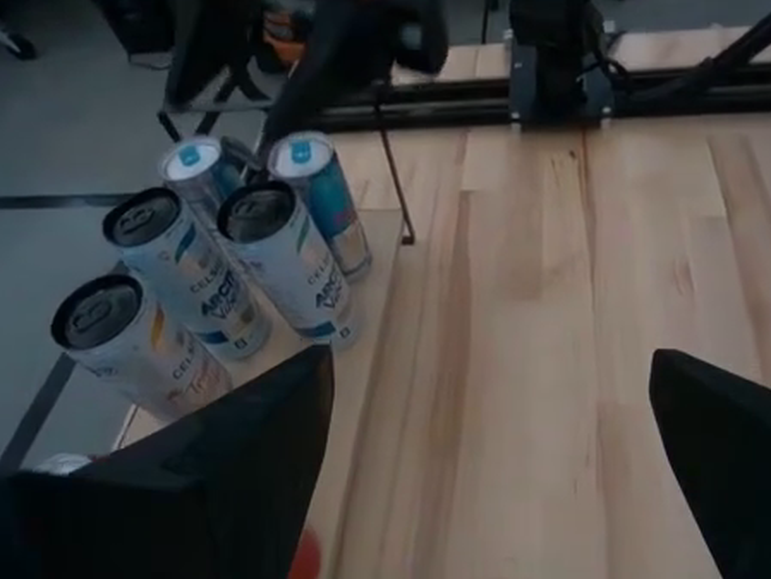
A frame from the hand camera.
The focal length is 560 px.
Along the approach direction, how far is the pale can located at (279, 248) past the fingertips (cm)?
24.4
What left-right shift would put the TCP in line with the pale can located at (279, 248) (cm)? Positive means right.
-12.5
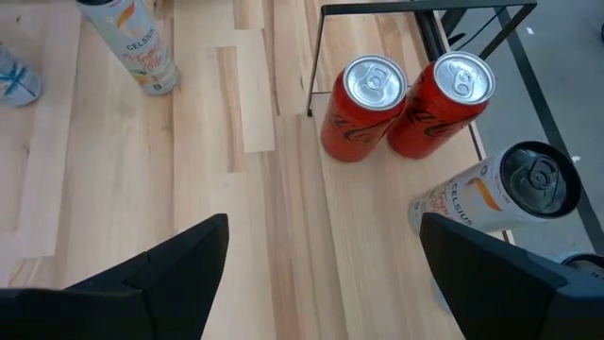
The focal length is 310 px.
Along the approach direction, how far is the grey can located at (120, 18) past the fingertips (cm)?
24.2
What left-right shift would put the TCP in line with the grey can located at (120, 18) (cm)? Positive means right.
-19.0
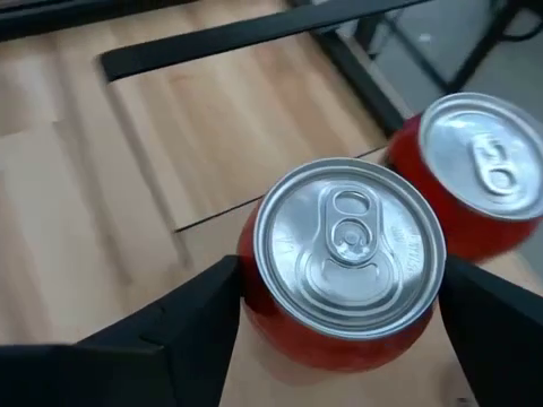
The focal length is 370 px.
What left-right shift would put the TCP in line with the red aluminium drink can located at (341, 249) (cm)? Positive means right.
-0.2
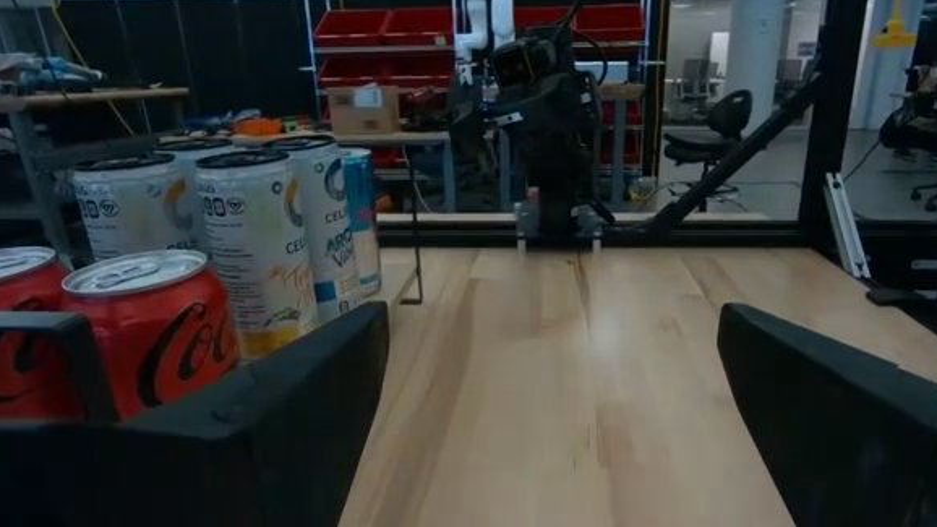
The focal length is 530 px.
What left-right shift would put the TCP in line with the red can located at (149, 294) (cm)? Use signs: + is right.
-16.3
